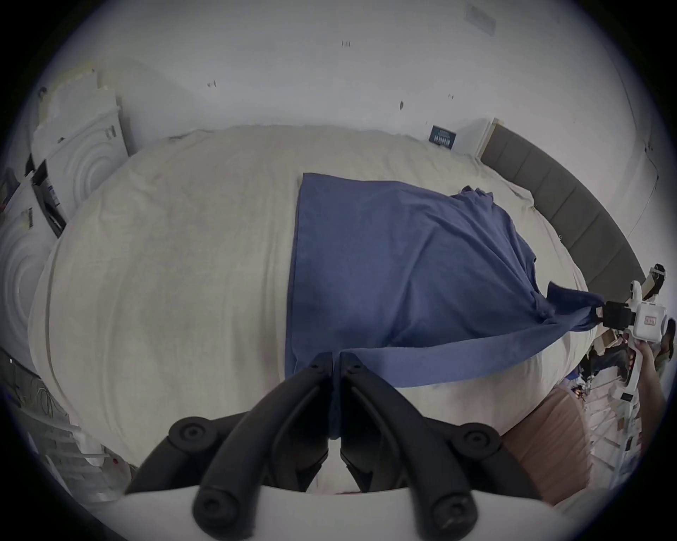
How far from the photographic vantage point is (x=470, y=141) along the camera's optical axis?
2.957 feet

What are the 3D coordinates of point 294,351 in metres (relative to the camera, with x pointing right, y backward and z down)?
(-0.049, -0.208, 0.090)

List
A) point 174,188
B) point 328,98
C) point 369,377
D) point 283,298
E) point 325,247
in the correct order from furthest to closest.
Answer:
point 328,98 > point 174,188 > point 325,247 > point 283,298 > point 369,377

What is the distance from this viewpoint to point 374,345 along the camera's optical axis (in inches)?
8.86

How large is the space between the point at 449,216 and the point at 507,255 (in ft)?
0.57

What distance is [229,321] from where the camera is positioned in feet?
0.71

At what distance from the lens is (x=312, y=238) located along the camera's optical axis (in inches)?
12.10

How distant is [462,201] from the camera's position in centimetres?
44.9

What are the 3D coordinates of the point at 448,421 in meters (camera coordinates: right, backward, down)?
(0.139, -0.181, 0.191)

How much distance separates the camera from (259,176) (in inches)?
16.02

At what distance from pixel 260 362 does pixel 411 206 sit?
0.41m

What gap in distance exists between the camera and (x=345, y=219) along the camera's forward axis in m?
0.35

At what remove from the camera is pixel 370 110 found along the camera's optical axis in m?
0.80

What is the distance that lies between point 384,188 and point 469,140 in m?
1.06

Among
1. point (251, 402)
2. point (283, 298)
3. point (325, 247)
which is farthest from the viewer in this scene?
point (325, 247)

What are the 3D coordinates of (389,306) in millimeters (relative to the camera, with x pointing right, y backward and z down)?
(68, -261, 47)

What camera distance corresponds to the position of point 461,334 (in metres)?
0.25

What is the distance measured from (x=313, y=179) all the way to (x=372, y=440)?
0.45m

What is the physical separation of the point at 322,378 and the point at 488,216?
589mm

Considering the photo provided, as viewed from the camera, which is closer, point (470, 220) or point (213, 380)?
point (213, 380)

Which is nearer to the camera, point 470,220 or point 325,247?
point 325,247

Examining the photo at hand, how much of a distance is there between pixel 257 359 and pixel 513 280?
1.565ft

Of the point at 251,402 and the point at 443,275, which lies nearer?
the point at 251,402
